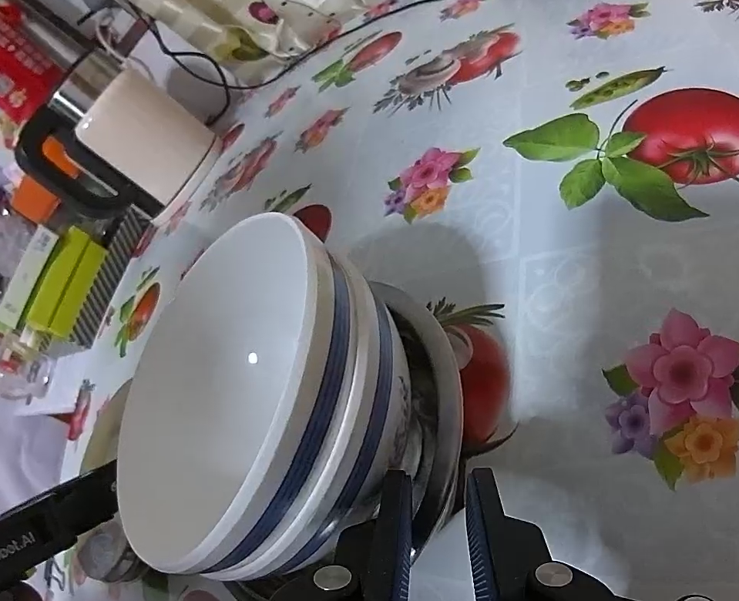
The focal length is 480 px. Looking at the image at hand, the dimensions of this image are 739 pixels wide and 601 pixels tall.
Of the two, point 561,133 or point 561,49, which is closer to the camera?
point 561,133

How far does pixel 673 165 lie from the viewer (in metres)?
0.16

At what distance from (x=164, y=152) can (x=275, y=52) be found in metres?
0.21

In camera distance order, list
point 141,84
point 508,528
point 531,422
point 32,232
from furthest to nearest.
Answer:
point 32,232
point 141,84
point 531,422
point 508,528

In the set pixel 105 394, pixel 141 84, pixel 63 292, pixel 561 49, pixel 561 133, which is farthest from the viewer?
pixel 63 292

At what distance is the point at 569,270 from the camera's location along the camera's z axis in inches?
6.75

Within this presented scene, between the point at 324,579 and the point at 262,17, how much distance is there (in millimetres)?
683

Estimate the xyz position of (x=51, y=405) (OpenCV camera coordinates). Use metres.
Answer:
(-0.532, 0.150, 0.642)

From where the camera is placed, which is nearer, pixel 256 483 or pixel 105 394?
pixel 256 483

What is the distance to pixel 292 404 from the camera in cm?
9.4

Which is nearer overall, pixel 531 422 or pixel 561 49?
pixel 531 422

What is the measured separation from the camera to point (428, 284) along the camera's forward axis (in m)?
0.21

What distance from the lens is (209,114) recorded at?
0.70 meters

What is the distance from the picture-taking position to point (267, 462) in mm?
93

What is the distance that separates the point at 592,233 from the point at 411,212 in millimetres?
104

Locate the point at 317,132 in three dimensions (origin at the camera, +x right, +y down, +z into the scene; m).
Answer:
(-0.048, -0.146, 0.393)

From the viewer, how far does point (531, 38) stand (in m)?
0.28

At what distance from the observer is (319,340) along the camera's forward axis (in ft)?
0.33

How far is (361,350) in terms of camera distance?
0.11m

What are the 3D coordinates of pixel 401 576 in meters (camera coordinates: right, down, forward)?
(0.005, 0.050, 0.076)

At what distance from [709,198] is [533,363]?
0.10 metres

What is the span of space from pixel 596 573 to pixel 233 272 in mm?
157

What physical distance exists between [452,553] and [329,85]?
0.44 meters
